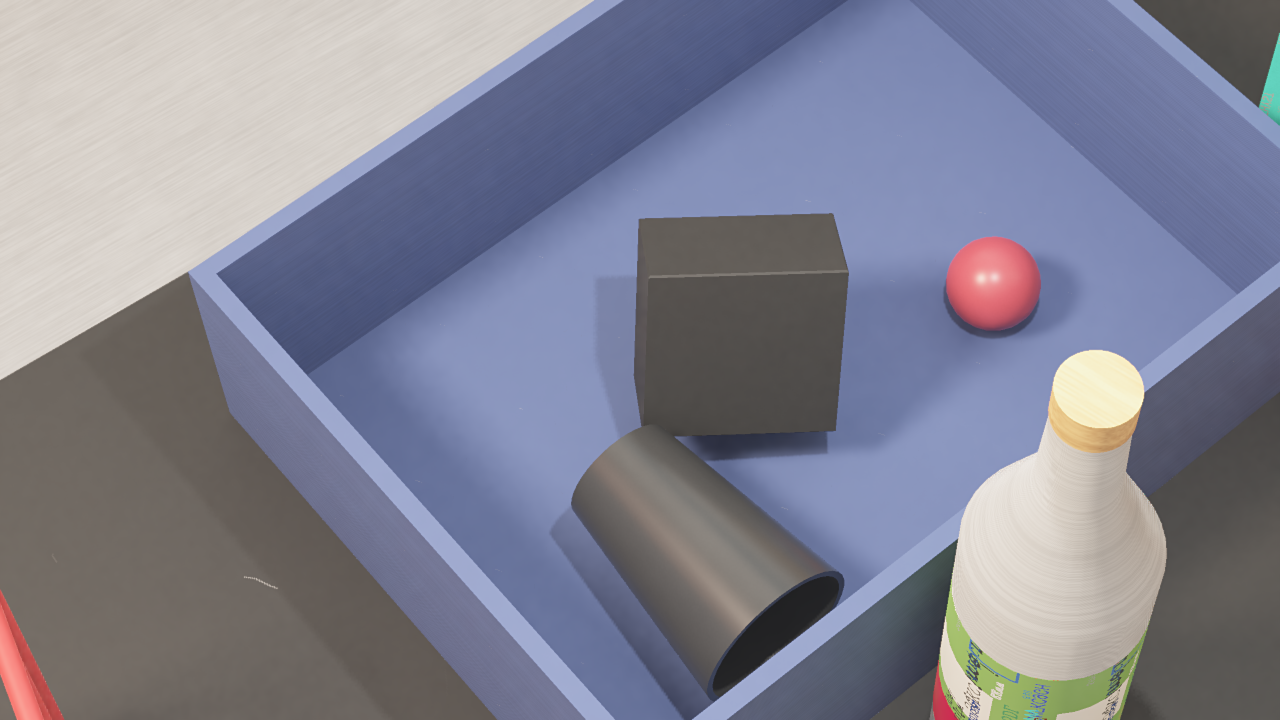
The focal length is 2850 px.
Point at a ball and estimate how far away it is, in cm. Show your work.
Pixel: (993, 283)
Opposite edges: (946, 284), (1040, 284)
Apparent size = 1040 - 946 = 94 px
Physical size ~ 4.2 cm
Depth = focal length * physical size / apparent size = 2850 * 4.2 / 94 = 127.3 cm
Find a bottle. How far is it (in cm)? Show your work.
Pixel: (1056, 565)
Opposite edges: (960, 526), (1165, 559)
Apparent size = sqrt((1165 - 960)**2 + (559 - 526)**2) = 208 px
Physical size ~ 7.5 cm
Depth = focal length * physical size / apparent size = 2850 * 7.5 / 208 = 102.8 cm
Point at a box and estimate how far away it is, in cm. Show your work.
Pixel: (739, 323)
Opposite edges: (738, 216), (744, 433)
Apparent size = sqrt((744 - 738)**2 + (433 - 216)**2) = 217 px
Physical size ~ 9.5 cm
Depth = focal length * physical size / apparent size = 2850 * 9.5 / 217 = 124.8 cm
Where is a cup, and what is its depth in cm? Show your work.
Pixel: (702, 557)
Opposite edges: (634, 595), (753, 502)
Apparent size = sqrt((753 - 634)**2 + (595 - 502)**2) = 151 px
Physical size ~ 6.3 cm
Depth = focal length * physical size / apparent size = 2850 * 6.3 / 151 = 118.9 cm
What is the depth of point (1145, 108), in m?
1.285
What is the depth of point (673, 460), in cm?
120.5
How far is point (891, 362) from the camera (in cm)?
130.2
